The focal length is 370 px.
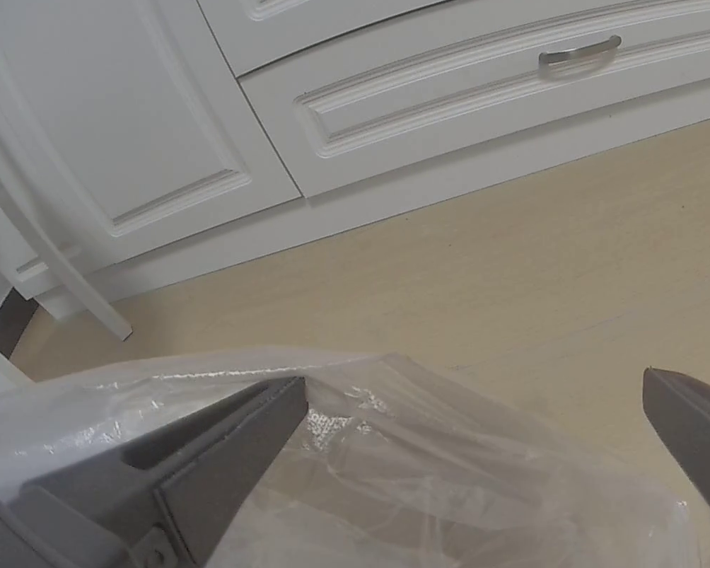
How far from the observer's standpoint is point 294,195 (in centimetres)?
50.7

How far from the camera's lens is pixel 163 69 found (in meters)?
0.385

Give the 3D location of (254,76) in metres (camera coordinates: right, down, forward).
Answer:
(-0.126, -0.226, 0.384)

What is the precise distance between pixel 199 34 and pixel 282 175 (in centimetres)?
20.1

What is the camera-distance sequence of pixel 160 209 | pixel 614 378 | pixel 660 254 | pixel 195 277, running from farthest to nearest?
pixel 195 277
pixel 160 209
pixel 660 254
pixel 614 378

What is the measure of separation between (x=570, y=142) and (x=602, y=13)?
181mm

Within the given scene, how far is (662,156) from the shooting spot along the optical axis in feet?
1.179

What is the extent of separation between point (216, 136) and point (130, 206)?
211 millimetres

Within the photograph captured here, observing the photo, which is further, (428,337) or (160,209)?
(160,209)

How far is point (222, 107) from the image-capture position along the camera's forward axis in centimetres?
41.6

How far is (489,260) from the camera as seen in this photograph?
0.405m

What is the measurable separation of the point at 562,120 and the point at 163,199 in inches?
22.86

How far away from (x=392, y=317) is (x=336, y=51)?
301 mm

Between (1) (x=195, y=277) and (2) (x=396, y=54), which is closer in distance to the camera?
(2) (x=396, y=54)

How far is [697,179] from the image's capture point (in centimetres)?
31.1

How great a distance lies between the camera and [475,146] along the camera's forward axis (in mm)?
432

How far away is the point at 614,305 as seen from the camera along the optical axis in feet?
0.969

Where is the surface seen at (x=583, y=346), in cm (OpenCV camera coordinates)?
(20.0, 6.5, 29.3)

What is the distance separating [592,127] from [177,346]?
681mm

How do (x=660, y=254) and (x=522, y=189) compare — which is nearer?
(x=660, y=254)

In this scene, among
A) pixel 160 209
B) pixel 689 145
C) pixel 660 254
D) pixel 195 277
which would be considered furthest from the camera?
pixel 195 277

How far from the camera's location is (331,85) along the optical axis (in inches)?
15.18

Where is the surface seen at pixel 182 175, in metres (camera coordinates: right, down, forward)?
(-0.246, -0.137, 0.497)
